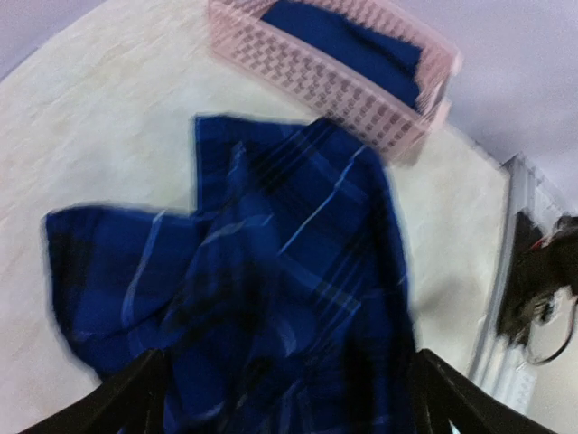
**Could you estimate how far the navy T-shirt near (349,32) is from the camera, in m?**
0.394 m

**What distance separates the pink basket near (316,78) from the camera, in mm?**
297 mm

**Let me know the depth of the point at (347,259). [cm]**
26.8 cm

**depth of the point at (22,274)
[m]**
0.212 m

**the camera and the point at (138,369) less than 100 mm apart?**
yes

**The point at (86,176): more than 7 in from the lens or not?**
yes

